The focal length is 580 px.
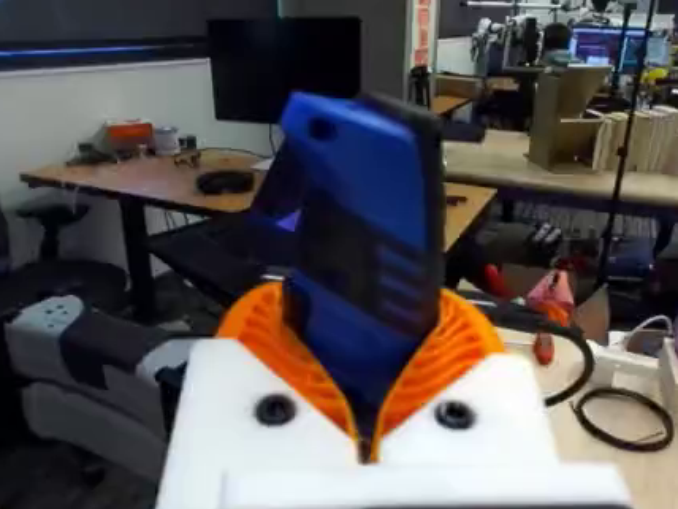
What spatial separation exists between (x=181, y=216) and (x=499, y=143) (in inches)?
55.96

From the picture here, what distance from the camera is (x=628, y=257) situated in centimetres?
275.4

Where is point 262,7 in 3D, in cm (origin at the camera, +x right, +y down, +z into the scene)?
(-39.6, -127.8, 299.0)

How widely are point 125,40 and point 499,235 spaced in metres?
1.79

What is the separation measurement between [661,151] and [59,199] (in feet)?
6.89

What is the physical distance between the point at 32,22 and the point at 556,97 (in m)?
1.87

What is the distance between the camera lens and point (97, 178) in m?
1.93

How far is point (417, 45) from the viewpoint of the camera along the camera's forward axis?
10.149ft

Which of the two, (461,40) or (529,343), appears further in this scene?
(461,40)

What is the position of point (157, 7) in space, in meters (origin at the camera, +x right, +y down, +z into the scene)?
(-0.755, -1.032, 2.424)

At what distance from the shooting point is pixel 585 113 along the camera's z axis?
85.98 inches

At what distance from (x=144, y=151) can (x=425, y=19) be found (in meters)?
1.73

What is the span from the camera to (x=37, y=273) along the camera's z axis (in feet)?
5.60

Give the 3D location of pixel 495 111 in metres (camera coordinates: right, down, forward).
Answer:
(1.118, -1.024, 4.119)

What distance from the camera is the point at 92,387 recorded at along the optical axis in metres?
0.45

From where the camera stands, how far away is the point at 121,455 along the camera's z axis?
0.47 m

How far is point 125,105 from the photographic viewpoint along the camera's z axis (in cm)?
236.2

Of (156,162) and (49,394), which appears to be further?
(156,162)

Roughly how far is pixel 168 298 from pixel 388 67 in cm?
161.2

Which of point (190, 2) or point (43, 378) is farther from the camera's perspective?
point (190, 2)

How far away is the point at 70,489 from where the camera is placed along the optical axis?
1659 millimetres

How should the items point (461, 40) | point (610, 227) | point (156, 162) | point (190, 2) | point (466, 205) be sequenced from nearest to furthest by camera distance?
point (466, 205) → point (610, 227) → point (156, 162) → point (190, 2) → point (461, 40)

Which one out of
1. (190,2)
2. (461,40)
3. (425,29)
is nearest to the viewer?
(190,2)
